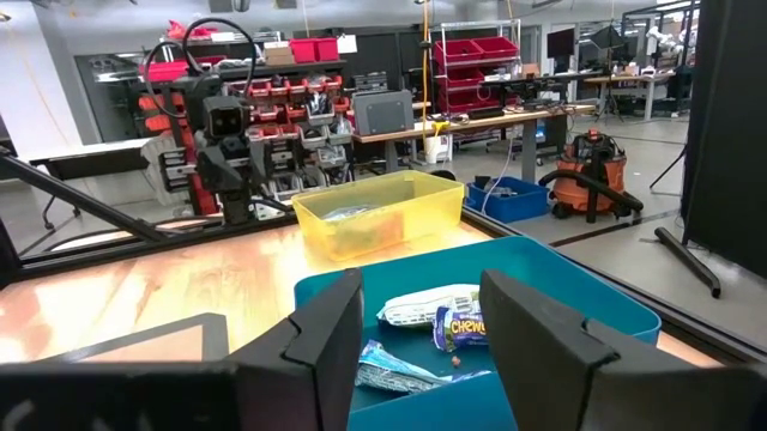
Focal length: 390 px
Q1. Would moving the gripper 0.36 m in its pointing direction leave it still before the blue wrapper seen at 459,327?
(A) No (B) Yes
A1. A

Q2. how far should the hand go to the side and up or down to be in front of the blue wrapper seen at 459,327
(A) 0.059 m to the right; 0.170 m up (B) 0.059 m to the left; 0.170 m down (C) 0.059 m to the left; 0.170 m up (D) 0.059 m to the right; 0.170 m down
A2. D

Q3. How far ahead of the fingertips is the blue tray seen at 515,255, measured along the gripper's pointing direction?
(A) 0.089 m (B) 0.133 m (C) 0.199 m (D) 0.296 m
A3. D

Q4. If the gripper were to line up with the blue tray seen at 515,255, would it shift left or right?
(A) left (B) right
A4. B

